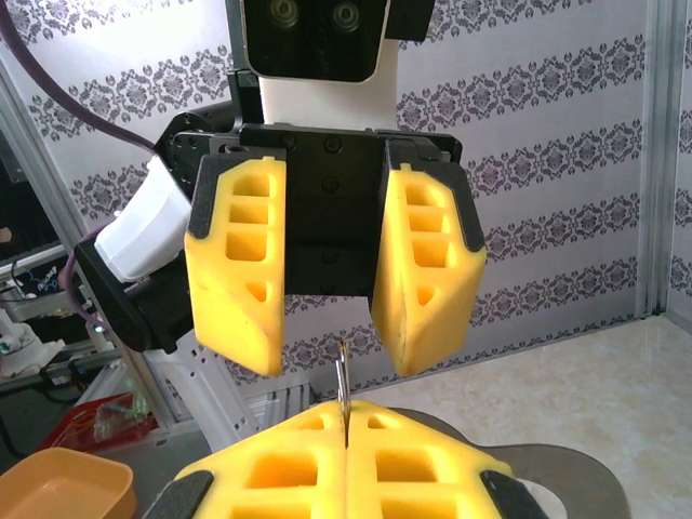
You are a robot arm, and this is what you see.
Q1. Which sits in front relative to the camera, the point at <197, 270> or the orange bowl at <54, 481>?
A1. point at <197, 270>

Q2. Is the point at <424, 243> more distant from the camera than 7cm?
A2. Yes

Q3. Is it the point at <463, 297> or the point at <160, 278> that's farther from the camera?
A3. point at <160, 278>

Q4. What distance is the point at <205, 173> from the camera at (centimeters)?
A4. 12.7

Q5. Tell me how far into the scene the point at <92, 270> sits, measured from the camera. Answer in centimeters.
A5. 40.8

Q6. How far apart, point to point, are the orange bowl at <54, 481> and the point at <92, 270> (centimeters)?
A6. 58.3

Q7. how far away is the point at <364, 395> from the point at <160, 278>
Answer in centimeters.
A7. 50.0

